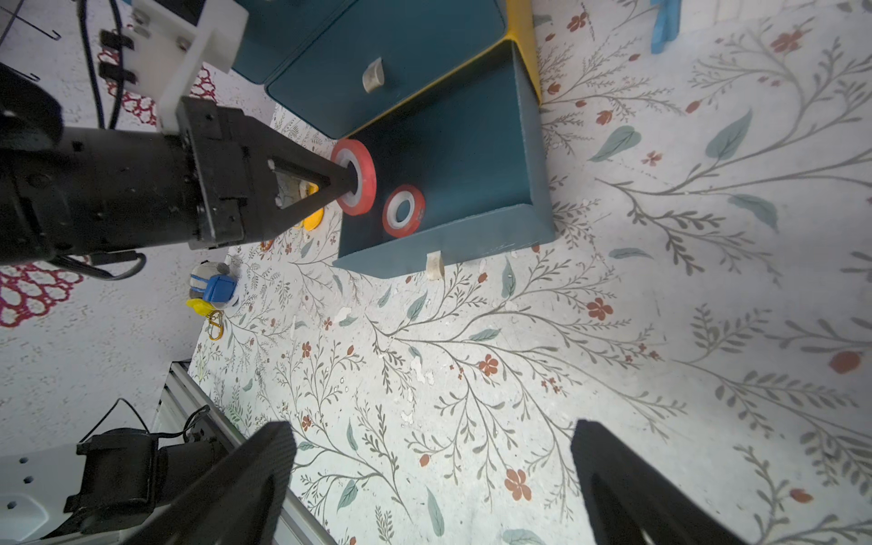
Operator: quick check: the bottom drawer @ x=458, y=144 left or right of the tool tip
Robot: right
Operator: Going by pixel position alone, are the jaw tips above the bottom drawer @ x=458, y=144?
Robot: no
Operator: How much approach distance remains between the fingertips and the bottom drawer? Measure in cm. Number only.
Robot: 27.0
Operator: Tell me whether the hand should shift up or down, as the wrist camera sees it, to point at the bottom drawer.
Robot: up
